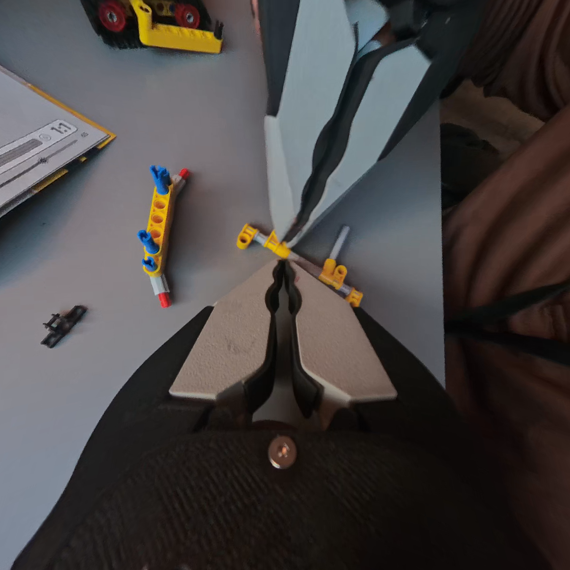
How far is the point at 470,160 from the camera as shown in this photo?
32.0cm

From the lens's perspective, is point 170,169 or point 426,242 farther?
point 426,242

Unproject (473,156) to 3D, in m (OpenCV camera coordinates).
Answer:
(0.255, -0.173, 0.323)

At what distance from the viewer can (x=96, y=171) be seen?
13.5 cm

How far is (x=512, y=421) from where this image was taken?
0.162 m

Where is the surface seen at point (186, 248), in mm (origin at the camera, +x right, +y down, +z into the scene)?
(-58, -22, 141)

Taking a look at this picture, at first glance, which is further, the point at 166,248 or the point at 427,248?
the point at 427,248

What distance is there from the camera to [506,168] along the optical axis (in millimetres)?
229

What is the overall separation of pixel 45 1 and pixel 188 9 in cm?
8.6

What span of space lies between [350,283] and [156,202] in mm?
127

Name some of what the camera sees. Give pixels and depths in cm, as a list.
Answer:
- silver screw (282,451): 5.2 cm
- grey table (199,123): 16.2 cm

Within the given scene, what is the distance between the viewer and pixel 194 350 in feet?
0.253

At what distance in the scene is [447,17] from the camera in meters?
0.096

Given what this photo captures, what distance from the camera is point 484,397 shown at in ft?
0.595

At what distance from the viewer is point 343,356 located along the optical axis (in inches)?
2.98

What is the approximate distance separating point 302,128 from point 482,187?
0.246 metres

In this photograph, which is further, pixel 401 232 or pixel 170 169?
pixel 401 232

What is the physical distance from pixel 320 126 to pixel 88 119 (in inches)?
5.45
